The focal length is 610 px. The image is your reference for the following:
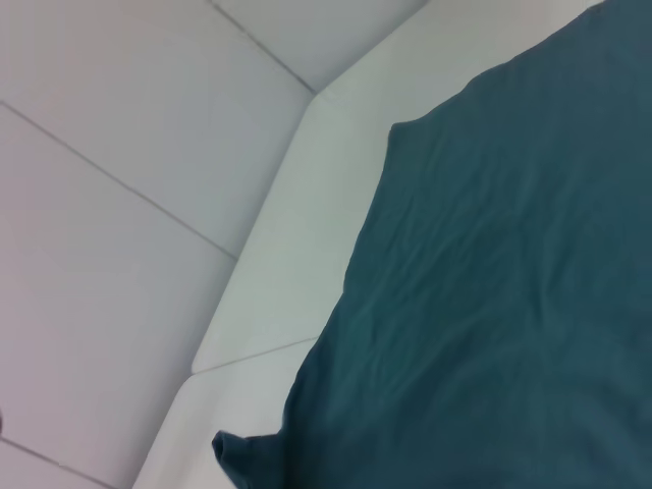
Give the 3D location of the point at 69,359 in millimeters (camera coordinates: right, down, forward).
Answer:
(-371, 158, 884)

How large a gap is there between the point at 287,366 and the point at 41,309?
41.6 centimetres

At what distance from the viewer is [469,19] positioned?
813 millimetres

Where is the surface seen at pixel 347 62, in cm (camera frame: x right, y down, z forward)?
(3.0, -33.8, 113.0)

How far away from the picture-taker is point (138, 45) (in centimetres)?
100.0

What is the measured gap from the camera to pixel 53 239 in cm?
89.4

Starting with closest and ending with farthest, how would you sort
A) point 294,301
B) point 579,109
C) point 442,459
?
1. point 442,459
2. point 579,109
3. point 294,301

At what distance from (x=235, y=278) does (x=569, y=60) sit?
1.947ft

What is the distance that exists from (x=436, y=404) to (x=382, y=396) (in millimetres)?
64

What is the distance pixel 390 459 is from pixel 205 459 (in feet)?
1.06

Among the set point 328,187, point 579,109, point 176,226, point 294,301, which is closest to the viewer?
point 579,109

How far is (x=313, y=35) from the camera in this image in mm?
1093

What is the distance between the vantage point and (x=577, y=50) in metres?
0.56

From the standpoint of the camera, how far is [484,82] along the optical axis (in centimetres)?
67.0

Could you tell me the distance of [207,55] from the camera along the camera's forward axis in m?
1.07

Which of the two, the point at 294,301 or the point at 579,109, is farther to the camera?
the point at 294,301

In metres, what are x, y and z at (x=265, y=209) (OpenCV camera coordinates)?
(-0.114, -0.066, 1.063)

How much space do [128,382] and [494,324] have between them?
0.66 m

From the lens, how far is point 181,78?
1040 millimetres

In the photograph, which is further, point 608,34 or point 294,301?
point 294,301

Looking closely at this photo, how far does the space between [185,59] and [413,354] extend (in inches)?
29.61

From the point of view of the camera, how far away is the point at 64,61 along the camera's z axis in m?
0.93

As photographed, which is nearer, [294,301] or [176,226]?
[294,301]
